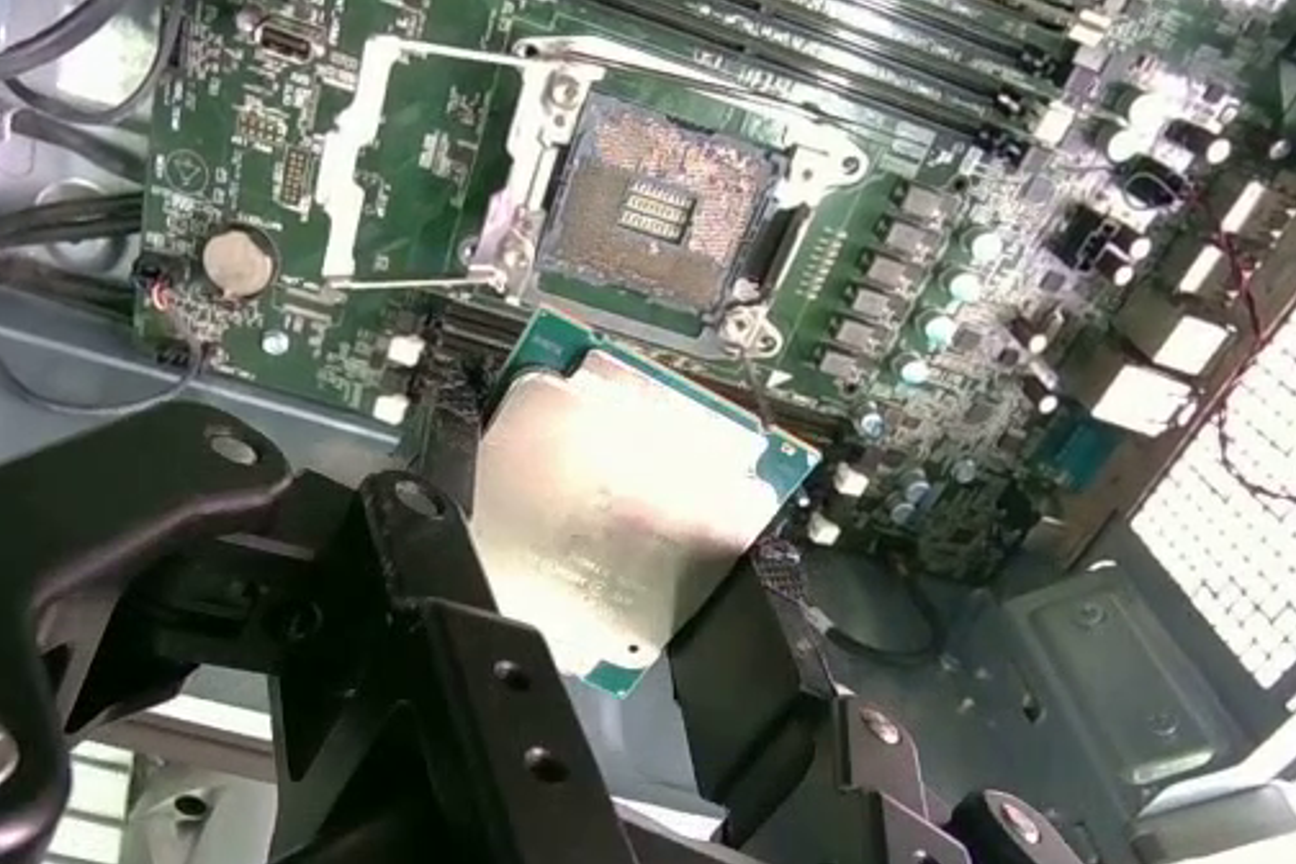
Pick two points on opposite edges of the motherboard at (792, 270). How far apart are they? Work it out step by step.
Physical size ~ 31.5 cm
Edge pixels: (137, 270), (1238, 270)
Apparent size = 1238 - 137 = 1101 px
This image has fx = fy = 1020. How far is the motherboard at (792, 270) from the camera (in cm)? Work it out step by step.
Distance from the camera = focal length * physical size / apparent size = 1020 * 31.5 / 1101 = 29.2 cm
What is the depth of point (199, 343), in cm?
31.9
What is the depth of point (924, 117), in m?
0.275
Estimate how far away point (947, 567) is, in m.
0.360
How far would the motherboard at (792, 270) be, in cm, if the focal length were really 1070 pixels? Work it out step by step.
Distance from the camera = focal length * physical size / apparent size = 1070 * 31.5 / 1101 = 30.6 cm
